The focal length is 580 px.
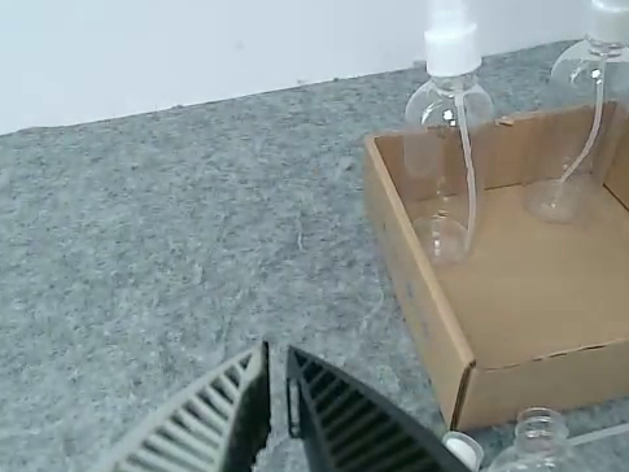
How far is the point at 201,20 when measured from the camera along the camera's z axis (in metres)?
0.407

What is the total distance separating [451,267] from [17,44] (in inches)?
12.44

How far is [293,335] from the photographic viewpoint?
0.904 feet

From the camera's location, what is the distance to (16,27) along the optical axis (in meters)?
0.390

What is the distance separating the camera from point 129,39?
16.04 inches

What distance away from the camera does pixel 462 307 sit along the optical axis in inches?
11.42

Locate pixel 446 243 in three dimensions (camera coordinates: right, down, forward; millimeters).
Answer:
(70, 4, 306)

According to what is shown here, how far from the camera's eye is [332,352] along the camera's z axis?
0.885 ft

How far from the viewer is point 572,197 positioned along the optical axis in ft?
1.068

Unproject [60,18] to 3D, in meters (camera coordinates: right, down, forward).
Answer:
(-0.164, -0.140, 0.392)

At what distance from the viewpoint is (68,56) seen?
0.407 meters

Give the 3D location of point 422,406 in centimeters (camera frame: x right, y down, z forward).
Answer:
(4.7, 7.4, 24.9)

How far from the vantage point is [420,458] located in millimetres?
92
